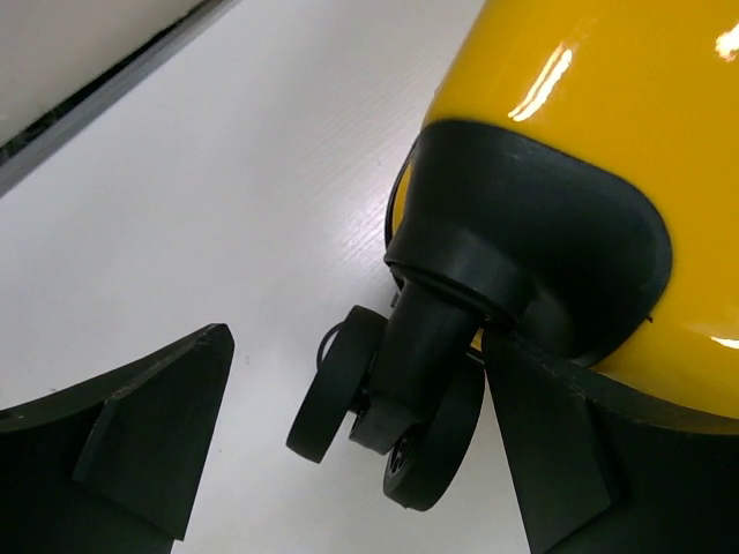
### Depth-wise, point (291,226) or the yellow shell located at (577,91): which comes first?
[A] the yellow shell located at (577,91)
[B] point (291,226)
A

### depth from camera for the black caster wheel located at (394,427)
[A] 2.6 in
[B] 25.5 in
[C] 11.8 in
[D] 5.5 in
D

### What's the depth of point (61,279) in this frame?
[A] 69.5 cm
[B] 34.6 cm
B

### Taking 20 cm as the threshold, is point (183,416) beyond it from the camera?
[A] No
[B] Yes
A

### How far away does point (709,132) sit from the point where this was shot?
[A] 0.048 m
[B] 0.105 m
B

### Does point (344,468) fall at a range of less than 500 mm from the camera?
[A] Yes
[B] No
A

